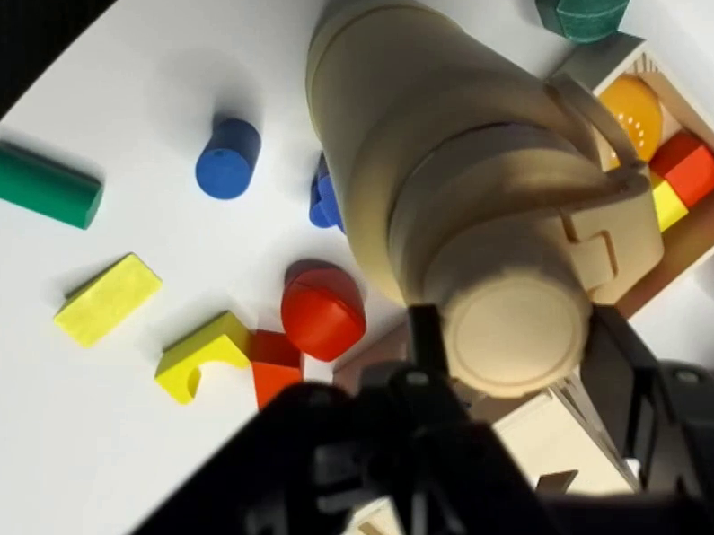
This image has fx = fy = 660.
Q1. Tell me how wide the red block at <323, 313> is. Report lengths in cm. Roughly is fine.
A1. Approx. 5 cm.

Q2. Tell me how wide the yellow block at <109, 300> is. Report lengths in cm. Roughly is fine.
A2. Approx. 4 cm.

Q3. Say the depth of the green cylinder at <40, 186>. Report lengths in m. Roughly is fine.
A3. Approx. 0.39 m.

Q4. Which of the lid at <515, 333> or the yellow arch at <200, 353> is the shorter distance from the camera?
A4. The lid.

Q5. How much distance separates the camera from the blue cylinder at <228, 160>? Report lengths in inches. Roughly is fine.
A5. Approx. 14 in.

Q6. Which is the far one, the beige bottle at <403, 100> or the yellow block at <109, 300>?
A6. The yellow block.

